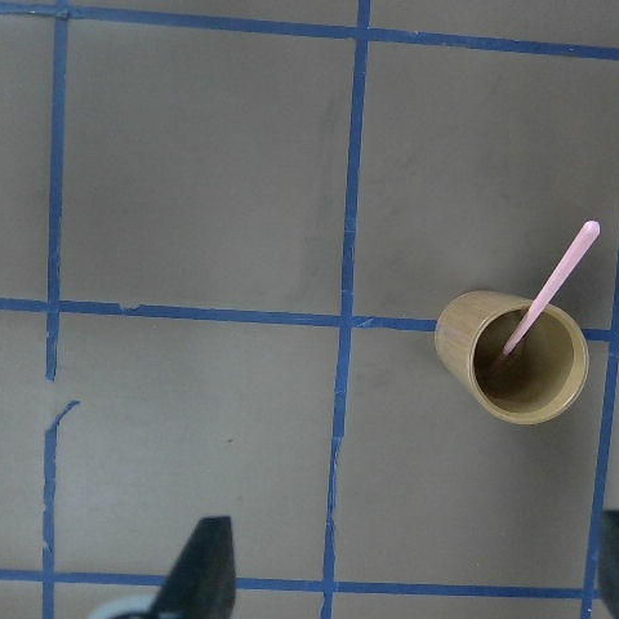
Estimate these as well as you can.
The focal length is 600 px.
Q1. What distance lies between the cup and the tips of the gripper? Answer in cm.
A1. 31.6cm

